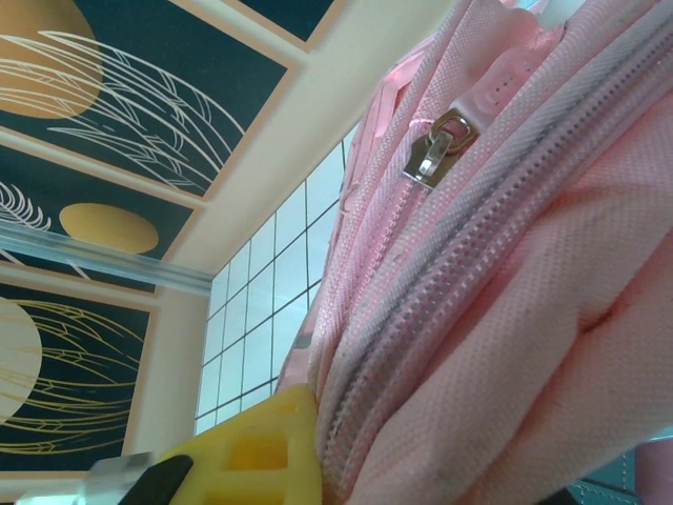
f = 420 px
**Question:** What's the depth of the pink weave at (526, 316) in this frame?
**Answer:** Looks like 0.06 m.

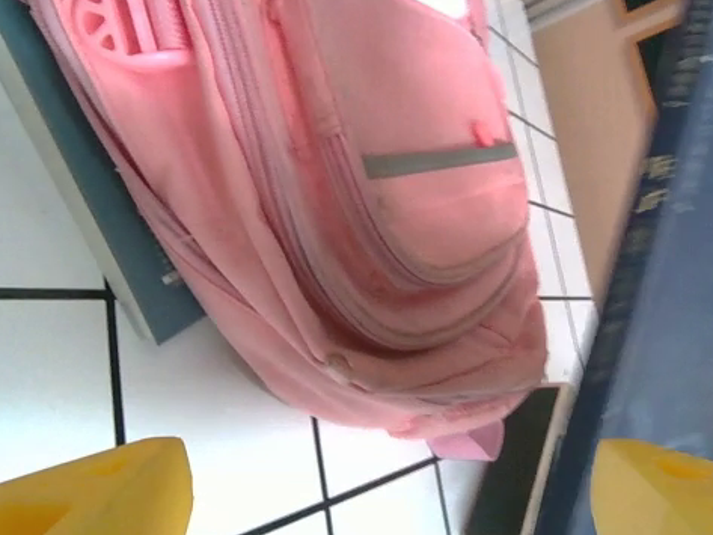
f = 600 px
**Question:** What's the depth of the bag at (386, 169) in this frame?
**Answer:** Looks like 0.24 m.

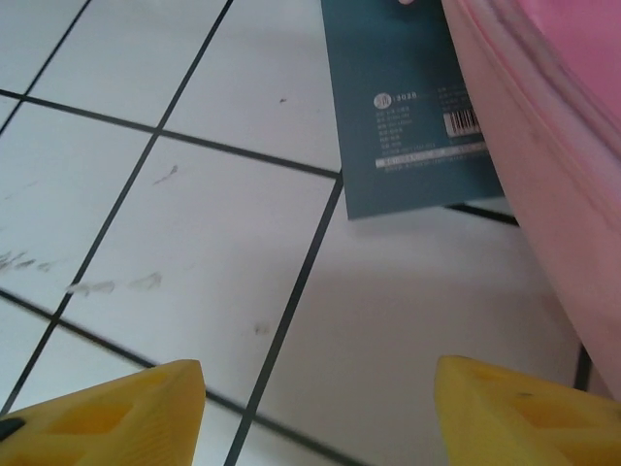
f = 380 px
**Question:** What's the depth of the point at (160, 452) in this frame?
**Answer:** Looks like 0.07 m.

